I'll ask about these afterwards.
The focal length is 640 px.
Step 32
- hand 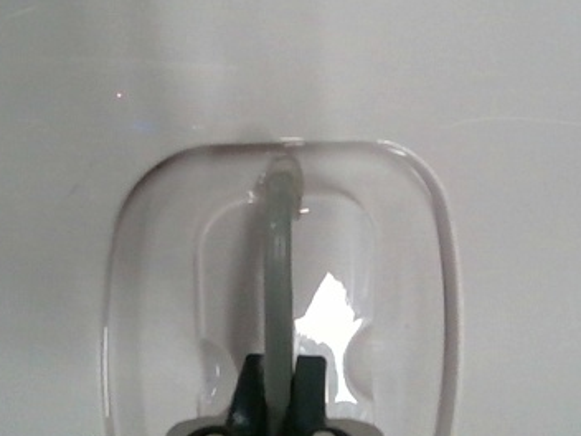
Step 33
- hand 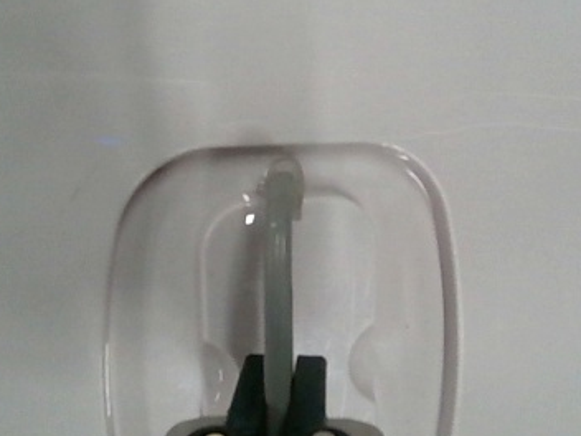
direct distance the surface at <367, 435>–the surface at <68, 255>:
83mm
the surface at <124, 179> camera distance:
159mm
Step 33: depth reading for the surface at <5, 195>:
154mm
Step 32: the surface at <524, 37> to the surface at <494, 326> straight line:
83mm
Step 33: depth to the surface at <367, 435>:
129mm
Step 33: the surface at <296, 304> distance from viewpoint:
170mm
